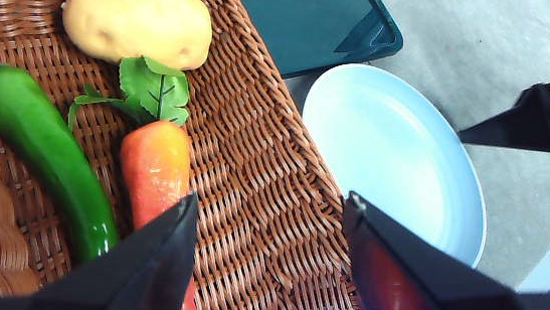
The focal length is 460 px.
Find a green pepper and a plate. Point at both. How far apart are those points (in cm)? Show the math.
Green pepper: pixel (13, 102), depth ~ 23.3 cm
Plate: pixel (388, 147), depth ~ 43.0 cm
Gap across the image ~ 24.4 cm
Depth gap = 43.0 - 23.3 = 19.7 cm
Straight-line distance = sqrt(gap across the image**2 + depth gap**2) = sqrt(24.4**2 + 19.7**2) = 31.4 cm
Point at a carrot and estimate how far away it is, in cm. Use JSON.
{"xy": [156, 157], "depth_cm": 25.1}
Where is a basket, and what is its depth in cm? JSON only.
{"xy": [269, 170], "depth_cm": 30.2}
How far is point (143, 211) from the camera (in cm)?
24.1
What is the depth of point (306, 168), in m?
0.294
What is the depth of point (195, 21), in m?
0.293
